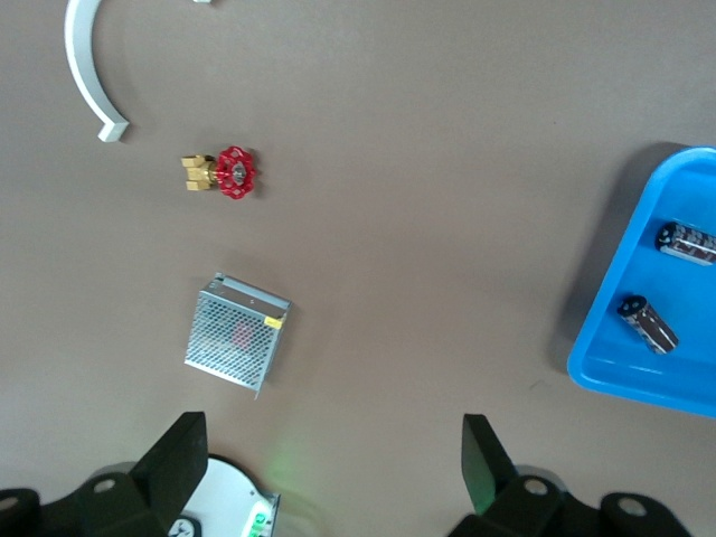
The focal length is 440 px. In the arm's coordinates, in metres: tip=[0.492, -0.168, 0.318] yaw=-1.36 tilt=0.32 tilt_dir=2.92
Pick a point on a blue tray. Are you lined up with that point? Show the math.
Blue tray: pixel (612, 363)
Going straight down, the gripper lands at: (391, 220)
Offset right in the picture: about 0.251 m
Offset up in the picture: about -0.159 m
Picture right, in the arm's axes = (cos(yaw), sin(yaw)) = (cos(-1.36), sin(-1.36)) = (0.209, -0.978)
Picture up, in the arm's axes = (-sin(yaw), cos(yaw)) = (0.978, 0.209)
Move = offset right * picture right + offset up * picture up = 0.251 * (0.209, -0.978) + (-0.159) * (0.978, 0.209) = (-0.103, -0.279) m
Goal = tip + move = (0.492, -0.168) + (-0.103, -0.279) = (0.389, -0.447) m
Distance to move = sqrt((-0.103)^2 + (-0.279)^2) = 0.297 m
Lined up (within 0.02 m)? 0.297 >= 0.02, so no
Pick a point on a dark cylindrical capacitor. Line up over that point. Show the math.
Dark cylindrical capacitor: pixel (679, 241)
Going straight down, the gripper lands at: (391, 220)
Offset right in the picture: about 0.269 m
Offset up in the picture: about -0.004 m
Picture right, in the arm's axes = (cos(yaw), sin(yaw)) = (cos(-1.36), sin(-1.36)) = (0.209, -0.978)
Picture up, in the arm's axes = (-sin(yaw), cos(yaw)) = (0.978, 0.209)
Move = offset right * picture right + offset up * picture up = 0.269 * (0.209, -0.978) + (-0.004) * (0.978, 0.209) = (0.052, -0.264) m
Goal = tip + move = (0.492, -0.168) + (0.052, -0.264) = (0.544, -0.432) m
Distance to move = sqrt(0.052^2 + (-0.264)^2) = 0.269 m
Lined up already (within 0.02 m)? 0.269 >= 0.02, so no
